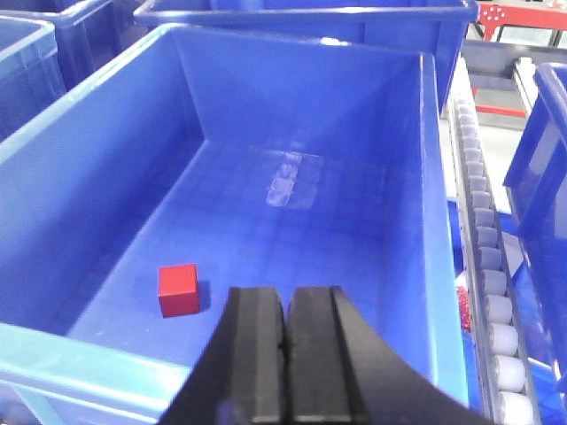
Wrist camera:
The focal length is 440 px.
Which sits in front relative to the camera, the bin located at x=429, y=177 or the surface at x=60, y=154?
the bin located at x=429, y=177
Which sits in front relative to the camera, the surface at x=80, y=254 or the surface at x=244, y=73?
the surface at x=80, y=254
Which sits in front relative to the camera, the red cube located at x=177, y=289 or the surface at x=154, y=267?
the red cube located at x=177, y=289
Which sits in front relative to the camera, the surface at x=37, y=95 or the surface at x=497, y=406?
the surface at x=497, y=406
